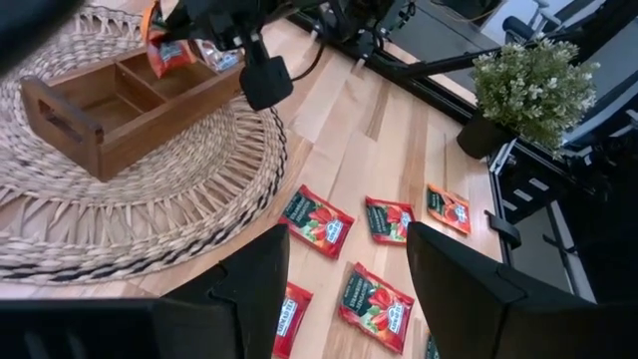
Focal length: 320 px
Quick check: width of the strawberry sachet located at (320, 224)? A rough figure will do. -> That'd be about 0.07 m.
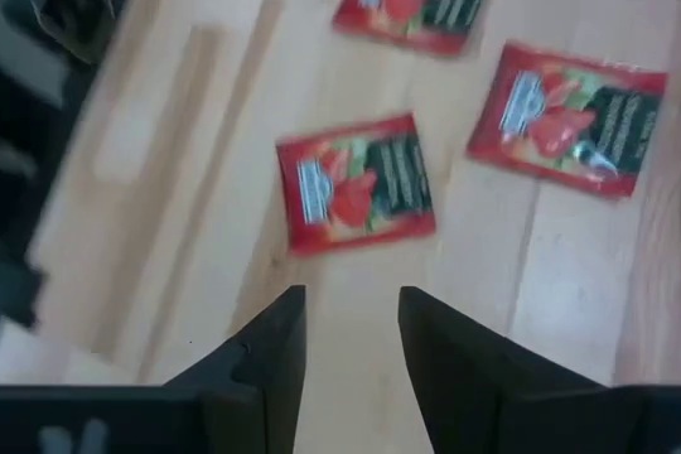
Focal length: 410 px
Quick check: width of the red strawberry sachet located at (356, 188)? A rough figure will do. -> That'd be about 0.07 m.
